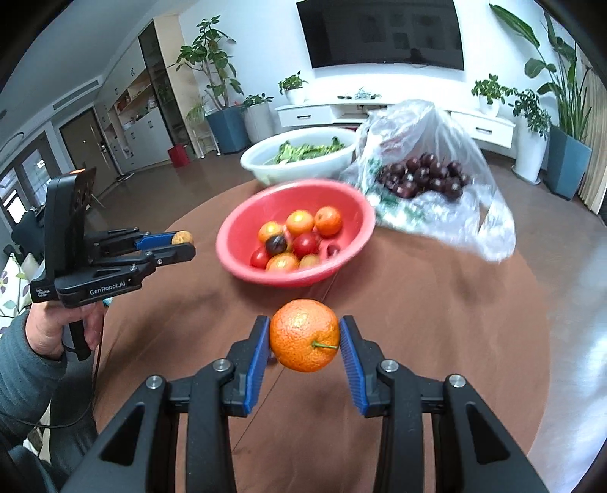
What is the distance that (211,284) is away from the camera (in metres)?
0.305

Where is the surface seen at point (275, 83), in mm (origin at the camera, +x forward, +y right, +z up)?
(1775, -285, 1782)

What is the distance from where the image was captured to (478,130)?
44.65 inches

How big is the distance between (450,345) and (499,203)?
17.4cm

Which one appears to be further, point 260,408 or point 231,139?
point 231,139

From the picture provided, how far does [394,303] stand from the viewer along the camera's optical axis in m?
0.234

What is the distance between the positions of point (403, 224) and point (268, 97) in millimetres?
2344

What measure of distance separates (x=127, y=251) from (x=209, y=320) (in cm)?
12.9

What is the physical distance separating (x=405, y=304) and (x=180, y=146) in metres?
3.283

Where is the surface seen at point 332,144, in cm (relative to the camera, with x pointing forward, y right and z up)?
(46.6, 6.1, 26.5)

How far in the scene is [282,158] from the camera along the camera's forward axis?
0.440m

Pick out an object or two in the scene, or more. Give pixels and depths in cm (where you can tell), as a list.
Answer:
- brown table (417, 322): 21.1 cm
- clear plastic bag (448, 125)
- orange (304, 336): 10.6 cm
- red bowl (235, 231): 30.1 cm

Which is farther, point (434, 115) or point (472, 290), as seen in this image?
point (434, 115)

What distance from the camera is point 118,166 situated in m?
3.774

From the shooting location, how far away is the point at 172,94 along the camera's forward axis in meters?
2.065

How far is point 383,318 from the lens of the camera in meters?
0.225

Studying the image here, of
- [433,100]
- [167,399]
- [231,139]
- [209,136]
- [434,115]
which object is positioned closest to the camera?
[167,399]

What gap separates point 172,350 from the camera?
238 mm
